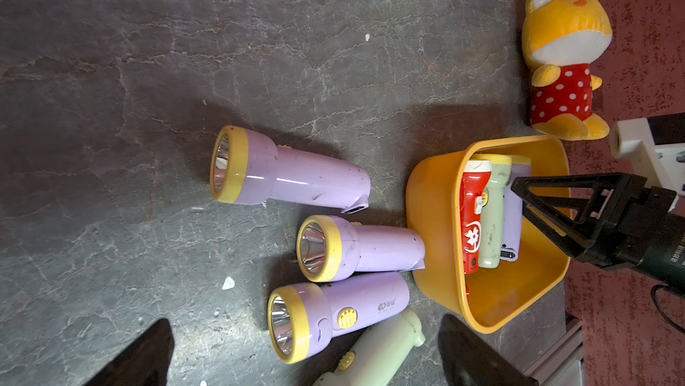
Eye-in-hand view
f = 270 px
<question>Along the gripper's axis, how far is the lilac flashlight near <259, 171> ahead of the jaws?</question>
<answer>3.2 in</answer>
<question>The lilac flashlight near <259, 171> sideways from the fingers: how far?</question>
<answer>left 1.1 in</answer>
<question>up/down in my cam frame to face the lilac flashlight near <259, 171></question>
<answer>up</answer>
